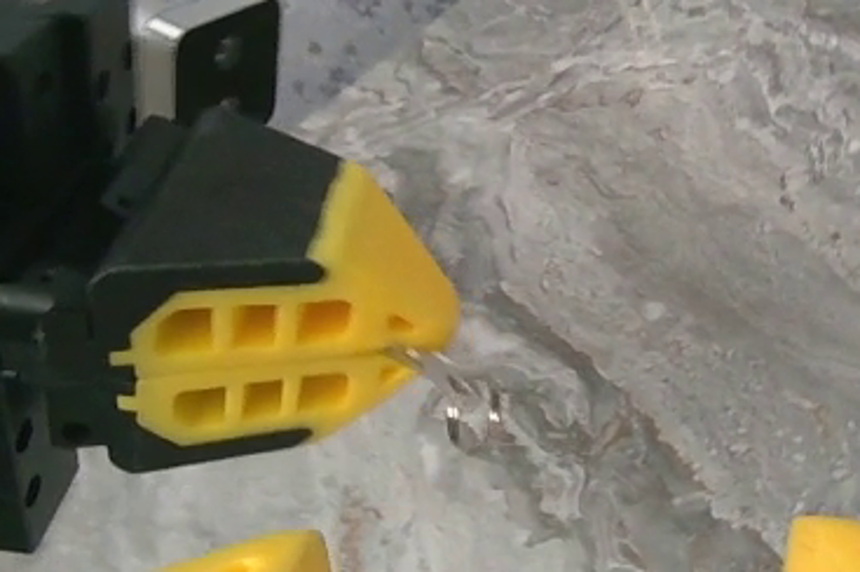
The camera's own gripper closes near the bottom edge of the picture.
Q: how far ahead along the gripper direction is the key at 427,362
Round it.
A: 0.09 m
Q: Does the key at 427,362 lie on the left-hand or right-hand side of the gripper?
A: left
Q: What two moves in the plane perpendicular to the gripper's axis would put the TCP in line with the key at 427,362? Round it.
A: left 0.03 m and down 0.04 m
